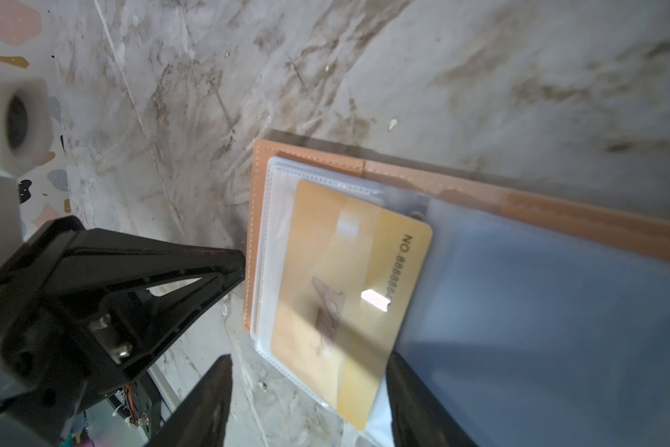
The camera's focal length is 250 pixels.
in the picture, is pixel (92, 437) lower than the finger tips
yes
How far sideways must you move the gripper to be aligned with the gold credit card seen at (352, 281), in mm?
16 right
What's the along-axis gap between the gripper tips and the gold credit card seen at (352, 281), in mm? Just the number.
18
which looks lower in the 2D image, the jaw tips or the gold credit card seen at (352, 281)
the jaw tips
